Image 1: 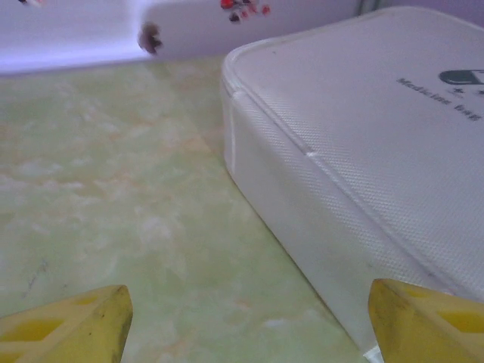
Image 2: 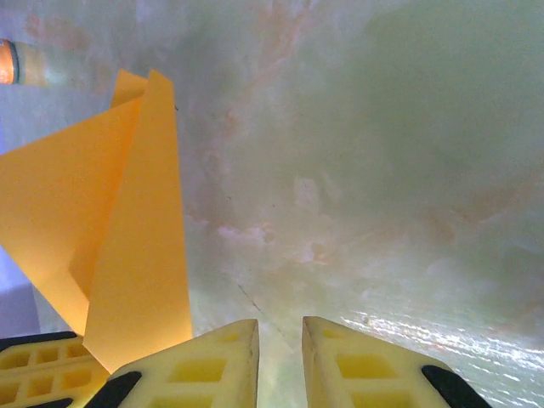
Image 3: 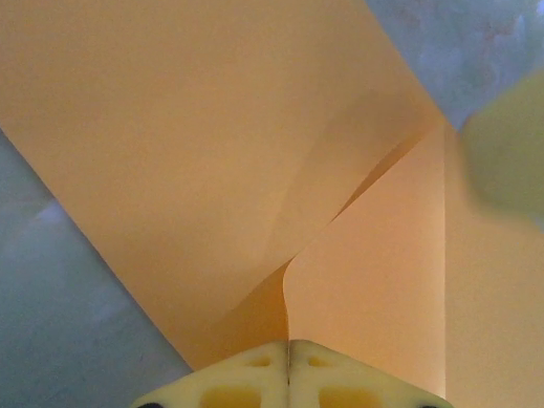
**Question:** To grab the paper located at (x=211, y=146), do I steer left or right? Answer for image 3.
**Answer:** left

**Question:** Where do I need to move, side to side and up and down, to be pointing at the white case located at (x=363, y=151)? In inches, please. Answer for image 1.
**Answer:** 2.3 inches right and 1.0 inches up

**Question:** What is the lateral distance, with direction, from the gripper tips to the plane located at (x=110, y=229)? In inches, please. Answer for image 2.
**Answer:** 2.4 inches left

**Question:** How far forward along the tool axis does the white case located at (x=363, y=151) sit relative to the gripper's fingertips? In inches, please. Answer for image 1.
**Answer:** 2.7 inches

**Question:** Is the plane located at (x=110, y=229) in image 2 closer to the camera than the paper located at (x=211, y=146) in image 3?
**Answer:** nope

